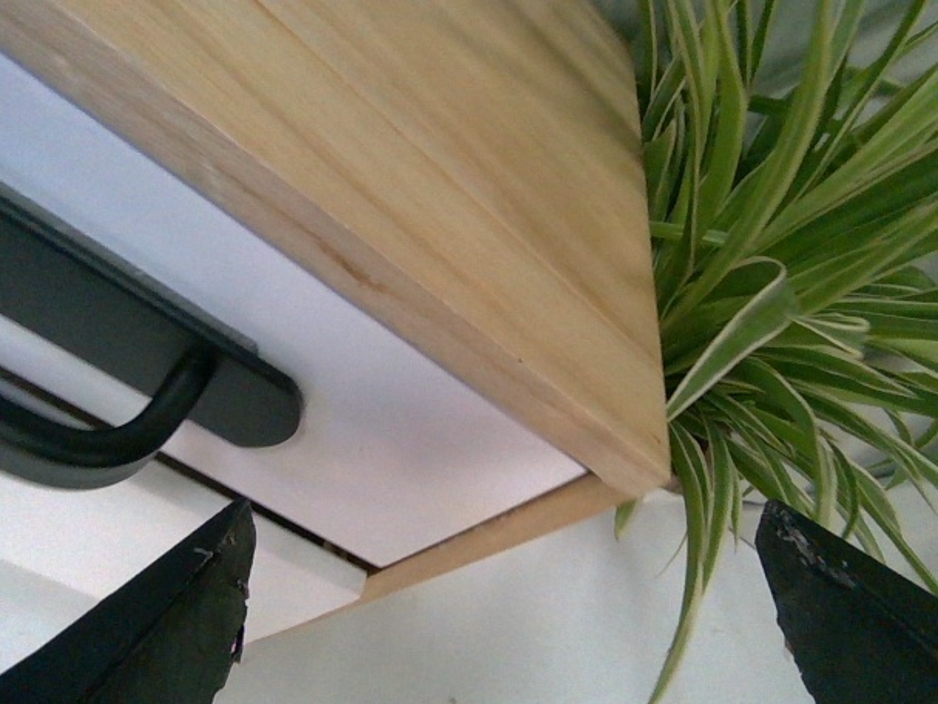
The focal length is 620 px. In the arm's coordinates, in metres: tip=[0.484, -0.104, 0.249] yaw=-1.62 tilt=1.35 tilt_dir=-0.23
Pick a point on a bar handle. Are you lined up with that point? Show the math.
Bar handle: at (97, 331)
Going straight down, the gripper lands at: (493, 515)
Gap right in the picture ≈ -0.064 m
Gap up in the picture ≈ 0.031 m
Picture right, in the arm's axes = (cos(yaw), sin(yaw)) = (cos(-1.62), sin(-1.62)) = (-0.049, -0.999)
Picture up, in the arm's axes = (-sin(yaw), cos(yaw)) = (0.999, -0.049)
Move = gap right * picture right + gap up * picture up = -0.064 * (-0.049, -0.999) + 0.031 * (0.999, -0.049) = (0.034, 0.062) m
Goal = tip + move = (0.484, -0.104) + (0.034, 0.062) = (0.518, -0.042) m
Distance to move = sqrt(0.034^2 + 0.062^2) = 0.071 m
Lined up (within 0.02 m)? 0.071 >= 0.02, so no
